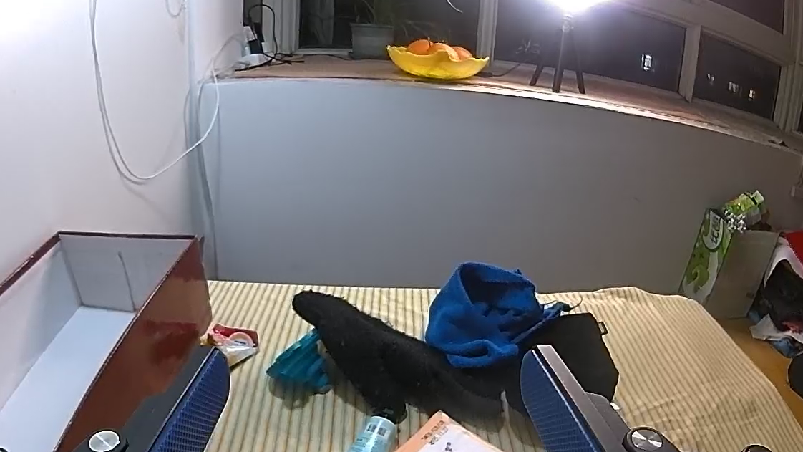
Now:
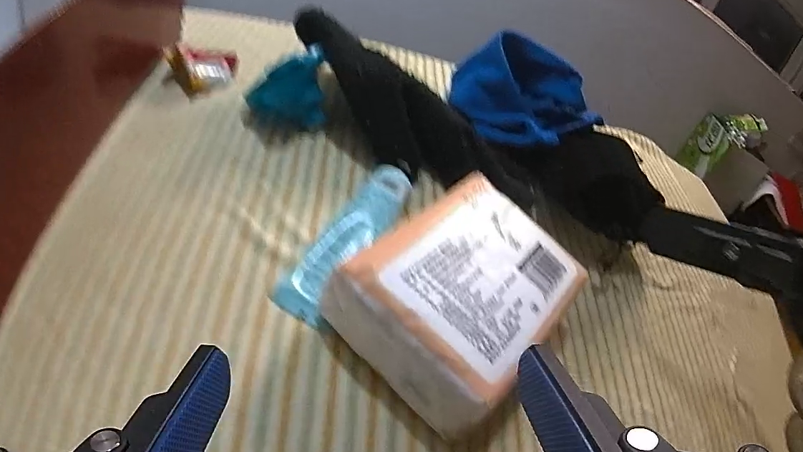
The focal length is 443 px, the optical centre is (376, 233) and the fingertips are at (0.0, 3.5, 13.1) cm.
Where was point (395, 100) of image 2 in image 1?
[375, 361]
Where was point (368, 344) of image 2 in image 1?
out of view
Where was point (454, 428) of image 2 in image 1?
out of view
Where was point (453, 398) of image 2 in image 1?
out of view
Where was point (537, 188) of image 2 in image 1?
[502, 396]
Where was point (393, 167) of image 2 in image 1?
[378, 416]
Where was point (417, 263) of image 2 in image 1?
out of view
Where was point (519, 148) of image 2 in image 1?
[485, 367]
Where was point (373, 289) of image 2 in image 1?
out of view
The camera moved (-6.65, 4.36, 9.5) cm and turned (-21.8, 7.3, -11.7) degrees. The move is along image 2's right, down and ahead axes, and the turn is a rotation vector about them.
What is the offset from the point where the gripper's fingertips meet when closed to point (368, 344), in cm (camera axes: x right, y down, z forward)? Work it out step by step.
Same point in image 1: out of view, so can't triangulate
Depth by eye ~ 18.0 cm
Right of the camera = (x - centre x) * depth / focal length = (368 - 376) * 18.0 / 443 = -0.3 cm
Down from the camera = (y - centre y) * depth / focal length = (344 - 233) * 18.0 / 443 = 4.5 cm
Offset = (right, down, depth) - fingertips = (-0.3, 4.5, 18.0) - (0.0, 3.5, 13.1) = (-0.3, 1.0, 4.9) cm
Would closing now pinch that exact spot? no
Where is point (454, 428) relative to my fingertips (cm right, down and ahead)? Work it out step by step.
Same point in image 1: out of view, so can't triangulate
Depth by eye ~ 16.6 cm
Right of the camera ~ 3.2 cm
Down from the camera ~ 7.9 cm
Offset = (right, down, depth) - fingertips = (3.2, 7.9, 16.6) - (0.0, 3.5, 13.1) = (3.2, 4.4, 3.5) cm
Would closing now pinch that exact spot? no
